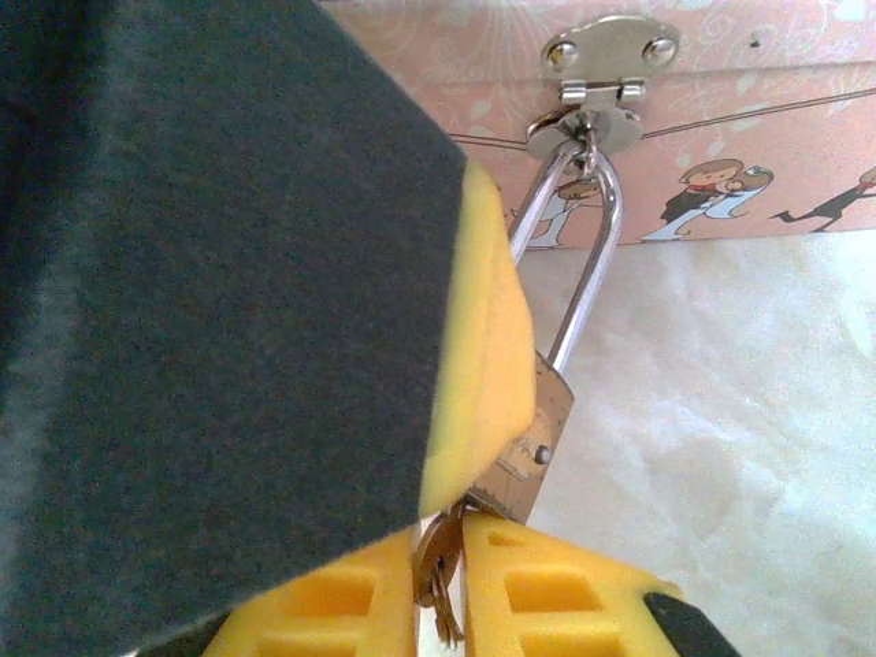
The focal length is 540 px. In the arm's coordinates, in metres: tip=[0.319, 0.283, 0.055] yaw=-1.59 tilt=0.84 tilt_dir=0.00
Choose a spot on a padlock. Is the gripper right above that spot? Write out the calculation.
Padlock: pixel (507, 489)
Where the gripper would land: (449, 535)
Offset right in the picture ≈ 0.010 m
Offset up in the picture ≈ 0.006 m
Picture right, in the arm's axes = (cos(yaw), sin(yaw)) = (cos(-1.59), sin(-1.59)) = (-0.019, -1.000)
Picture up, in the arm's axes = (-sin(yaw), cos(yaw)) = (1.000, -0.019)
Move = offset right × picture right + offset up × picture up = 0.010 × (-0.019, -1.000) + 0.006 × (1.000, -0.019) = (0.006, -0.010) m
New position = tip + move = (0.319, 0.283) + (0.006, -0.010) = (0.325, 0.273) m
Distance to move = √(0.006² + (-0.010)²) = 0.012 m
Lined up (within 0.02 m)? 0.012 < 0.02, so yes
